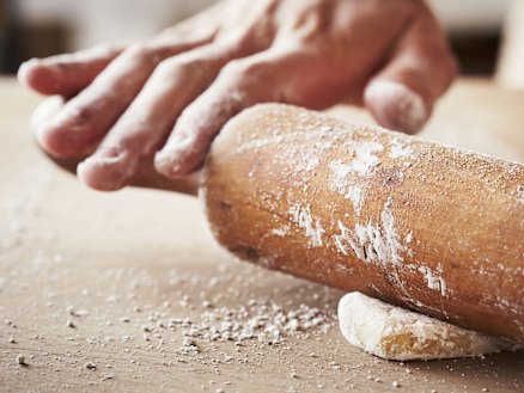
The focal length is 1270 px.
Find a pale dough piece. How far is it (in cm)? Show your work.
Position in the image: (407, 332)
Endpoints: (339, 318), (512, 348)
Span in the image = sqrt((512 - 339)**2 + (348 - 318)**2) = 176 px
True span ~ 5.5 cm
Depth = focal length * true span / span in the image = 1270 * 5.5 / 176 = 39.7 cm
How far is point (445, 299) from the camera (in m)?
0.39
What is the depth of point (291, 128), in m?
0.43
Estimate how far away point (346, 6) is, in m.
0.54
